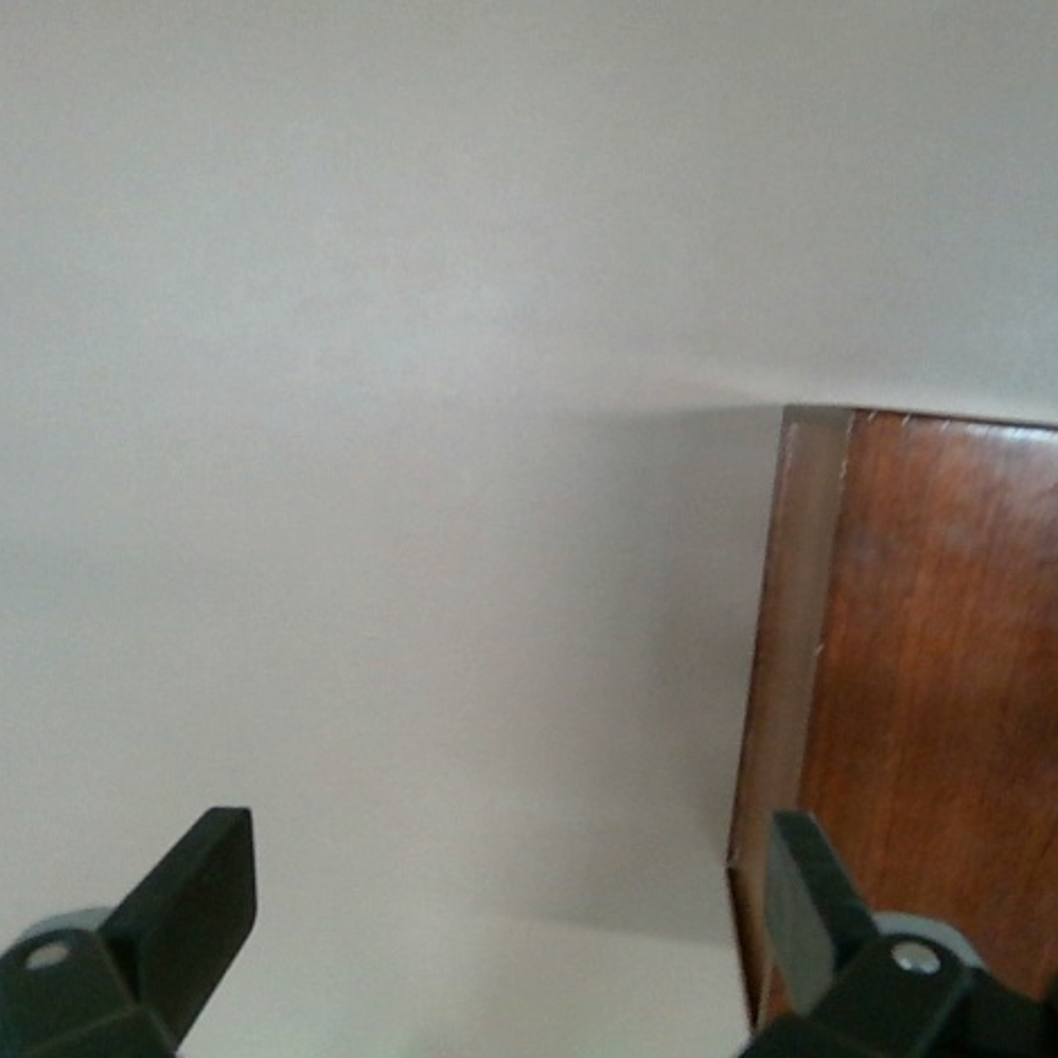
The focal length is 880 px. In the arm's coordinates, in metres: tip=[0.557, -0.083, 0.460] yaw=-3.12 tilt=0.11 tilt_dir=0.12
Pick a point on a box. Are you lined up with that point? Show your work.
Box: pixel (1032, 720)
Going straight down, the gripper lands at: (621, 548)
Offset right in the image ≈ 0.200 m
Offset up in the image ≈ -0.057 m
Image right, in the arm's axes = (cos(yaw), sin(yaw)) = (cos(-3.12), sin(-3.12)) = (-1.000, -0.022)
Image up, in the arm's axes = (-sin(yaw), cos(yaw)) = (0.022, -1.000)
Move = offset right × image right + offset up × image up = 0.200 × (-1.000, -0.022) + (-0.057) × (0.022, -1.000) = (-0.201, 0.053) m
Goal = tip + move = (0.557, -0.083) + (-0.201, 0.053) = (0.356, -0.030) m
Distance to move = √((-0.201)² + 0.053²) = 0.208 m
Lined up (within 0.02 m)? 0.208 ≥ 0.02, so no
